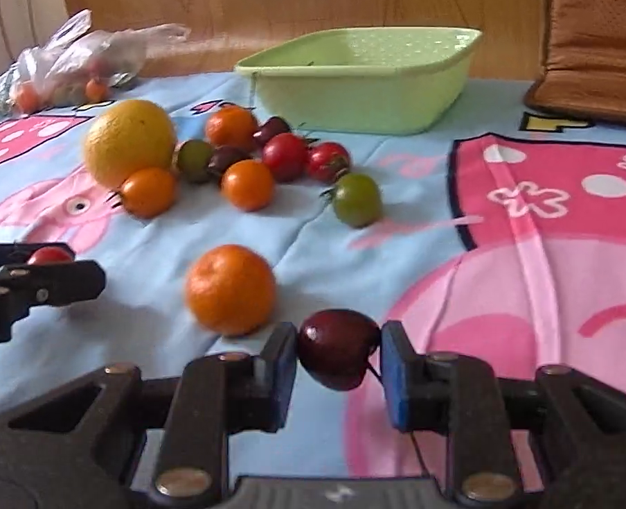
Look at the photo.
For this image, determine the depth of the dark red cherry at [338, 346].
~13.5 cm
Given 45 cm, is pixel [408, 251] nearer the camera than that? Reply YES or NO.
YES
Could you estimate how far pixel [26, 221] is from the camera?
~33.1 cm
What's the z-distance of pixel [242, 236] from the camera?
~27.2 cm
